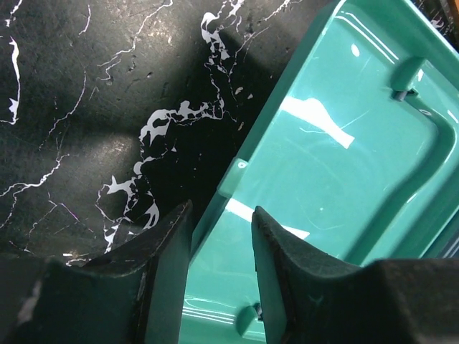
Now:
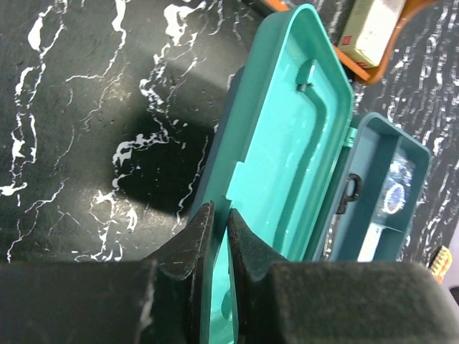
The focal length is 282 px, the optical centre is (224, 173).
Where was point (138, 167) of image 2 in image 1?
[173, 149]
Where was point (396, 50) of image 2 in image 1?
out of view
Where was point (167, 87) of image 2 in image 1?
[240, 34]
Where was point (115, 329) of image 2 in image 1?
on the gripper
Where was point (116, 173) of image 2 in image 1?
[141, 155]
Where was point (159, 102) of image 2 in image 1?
[224, 55]
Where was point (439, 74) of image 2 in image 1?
out of view
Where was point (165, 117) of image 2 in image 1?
[226, 80]
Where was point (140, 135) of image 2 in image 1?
[186, 103]
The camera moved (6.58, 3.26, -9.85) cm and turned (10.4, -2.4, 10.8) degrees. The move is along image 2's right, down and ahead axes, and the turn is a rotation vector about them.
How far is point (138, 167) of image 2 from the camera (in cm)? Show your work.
In image 1: (173, 149)
Lens distortion: small
Without the rotation = (173, 149) rotated by (-10.4, 2.4, -10.8) degrees = (186, 209)
Parallax in x = 186 - 138 = 48 px
Pixels from centre = 186 - 224 = -38 px
Depth = (focal length × move right - pixels from centre × move ahead) / parallax = (282 × 6.58 - (-38) × (-9.85)) / 48 = (1855.56 - 374.3) / 48 = 1481.26 / 48 = 30.9 cm
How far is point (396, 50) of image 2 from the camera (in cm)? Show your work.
In image 1: out of view, so can't triangulate
Estimated depth ≈ 47.6 cm
